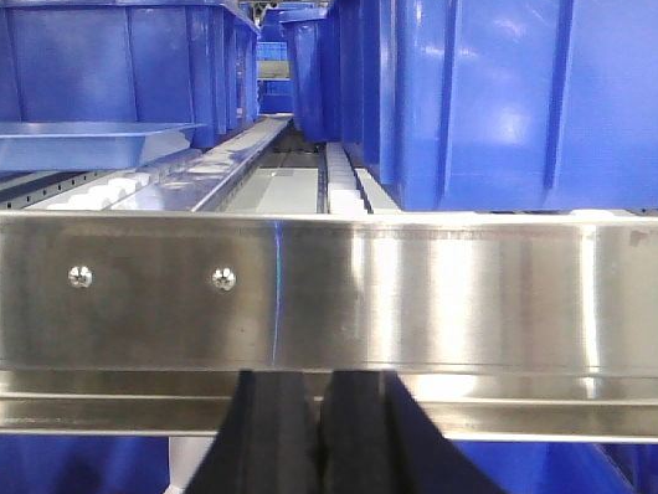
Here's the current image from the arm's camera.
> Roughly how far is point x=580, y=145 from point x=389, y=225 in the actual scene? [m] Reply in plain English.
A straight line from point x=580, y=145 to point x=389, y=225 would be 0.168 m long.
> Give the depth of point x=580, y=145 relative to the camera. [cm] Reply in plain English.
The distance between the lens and point x=580, y=145 is 35.2 cm.
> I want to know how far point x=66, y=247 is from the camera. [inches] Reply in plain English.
Point x=66, y=247 has a depth from the camera of 9.4 in.
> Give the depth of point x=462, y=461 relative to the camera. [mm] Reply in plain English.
From the lens, point x=462, y=461 is about 83 mm away.
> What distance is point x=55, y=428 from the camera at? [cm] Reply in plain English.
From where the picture was taken, point x=55, y=428 is about 26.3 cm away.
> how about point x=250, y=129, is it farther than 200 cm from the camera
Nope.
